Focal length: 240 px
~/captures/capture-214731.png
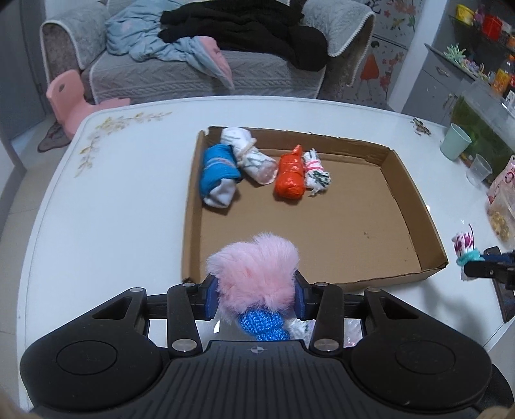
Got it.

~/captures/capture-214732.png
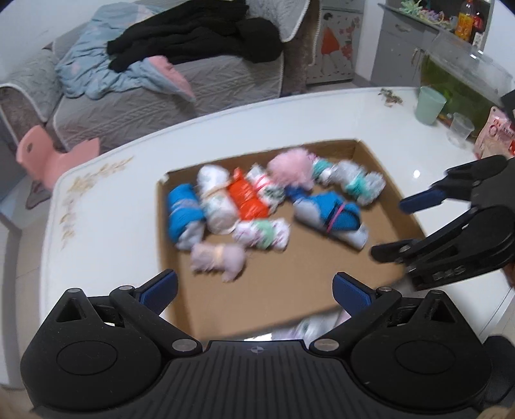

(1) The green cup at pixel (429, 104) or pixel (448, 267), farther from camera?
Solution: the green cup at pixel (429, 104)
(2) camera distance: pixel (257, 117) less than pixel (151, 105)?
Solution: yes
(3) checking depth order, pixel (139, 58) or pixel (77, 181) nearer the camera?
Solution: pixel (77, 181)
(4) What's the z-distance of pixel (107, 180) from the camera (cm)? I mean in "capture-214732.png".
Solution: 38.7 centimetres
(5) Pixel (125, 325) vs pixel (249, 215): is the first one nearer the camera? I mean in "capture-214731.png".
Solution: yes
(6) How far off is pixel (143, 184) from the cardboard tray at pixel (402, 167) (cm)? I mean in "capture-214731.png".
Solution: 39.2 centimetres
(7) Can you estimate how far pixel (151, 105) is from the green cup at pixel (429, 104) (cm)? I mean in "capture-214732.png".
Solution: 103.4 centimetres
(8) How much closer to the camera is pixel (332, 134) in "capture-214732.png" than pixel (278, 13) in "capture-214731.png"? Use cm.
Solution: 53.4 centimetres
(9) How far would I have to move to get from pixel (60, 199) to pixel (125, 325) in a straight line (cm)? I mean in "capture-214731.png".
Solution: 34.1 centimetres
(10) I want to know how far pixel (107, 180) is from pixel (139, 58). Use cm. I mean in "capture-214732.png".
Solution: 76.0 centimetres
